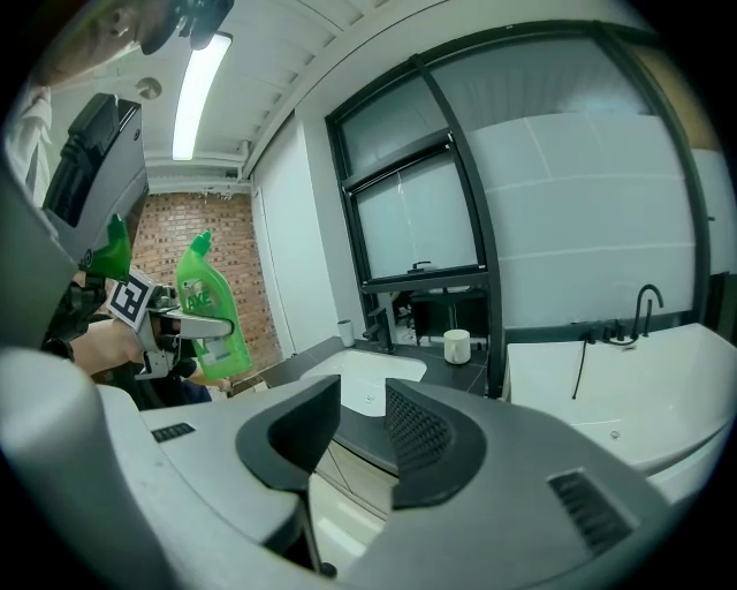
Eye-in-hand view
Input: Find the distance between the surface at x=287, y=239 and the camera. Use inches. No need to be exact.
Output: 57 in
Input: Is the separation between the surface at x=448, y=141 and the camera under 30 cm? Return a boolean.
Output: false
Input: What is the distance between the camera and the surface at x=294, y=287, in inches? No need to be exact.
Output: 60 in
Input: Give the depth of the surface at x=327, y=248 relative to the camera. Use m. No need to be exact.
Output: 1.18 m
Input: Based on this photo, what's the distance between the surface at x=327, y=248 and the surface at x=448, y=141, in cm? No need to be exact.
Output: 102 cm
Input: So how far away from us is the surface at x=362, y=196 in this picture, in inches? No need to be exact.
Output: 50 in
